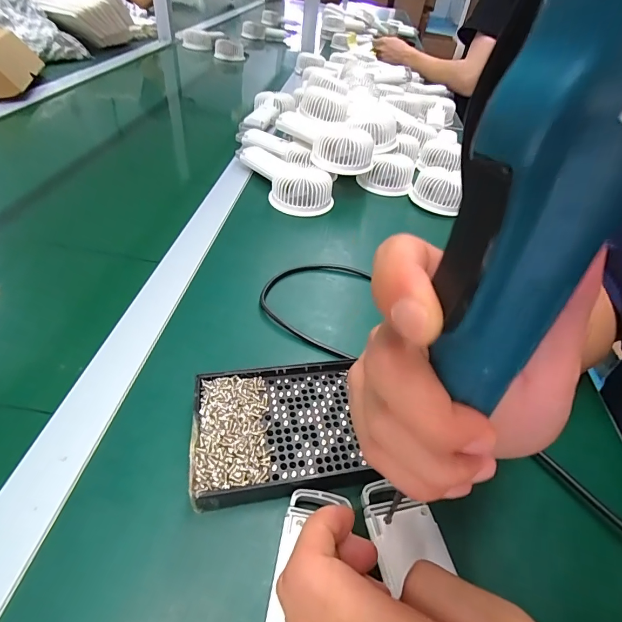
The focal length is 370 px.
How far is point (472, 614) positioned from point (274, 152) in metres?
0.572

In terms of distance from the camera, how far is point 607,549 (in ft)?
0.779

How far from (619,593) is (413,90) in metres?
0.969

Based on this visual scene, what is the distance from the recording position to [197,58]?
44.09 inches

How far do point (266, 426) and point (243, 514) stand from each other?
5.6 cm

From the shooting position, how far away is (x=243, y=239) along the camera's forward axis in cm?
44.7

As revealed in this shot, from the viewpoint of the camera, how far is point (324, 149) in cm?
50.7

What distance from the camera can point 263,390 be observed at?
28.2 cm

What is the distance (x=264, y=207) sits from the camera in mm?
508

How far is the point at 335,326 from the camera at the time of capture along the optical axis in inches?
14.18

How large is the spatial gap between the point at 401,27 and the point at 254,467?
2.014 meters

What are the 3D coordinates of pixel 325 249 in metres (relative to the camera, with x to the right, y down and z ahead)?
(0.017, -0.075, 0.447)

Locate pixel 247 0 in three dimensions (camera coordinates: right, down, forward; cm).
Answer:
(-32.4, -158.4, 187.6)

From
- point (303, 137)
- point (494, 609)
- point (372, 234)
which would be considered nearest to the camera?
point (494, 609)

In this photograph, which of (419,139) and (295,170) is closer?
(295,170)

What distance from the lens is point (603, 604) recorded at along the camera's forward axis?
0.723 feet

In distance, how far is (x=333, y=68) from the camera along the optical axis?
0.993 m

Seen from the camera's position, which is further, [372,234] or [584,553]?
[372,234]

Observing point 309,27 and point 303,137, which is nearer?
point 303,137

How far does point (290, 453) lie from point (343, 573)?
12.5 centimetres

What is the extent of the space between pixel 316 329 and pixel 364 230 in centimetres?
20.0

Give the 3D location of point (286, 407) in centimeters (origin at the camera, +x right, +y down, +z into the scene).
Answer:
(-1.8, 7.2, 27.4)

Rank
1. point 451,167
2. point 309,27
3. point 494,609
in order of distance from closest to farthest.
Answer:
point 494,609 → point 451,167 → point 309,27
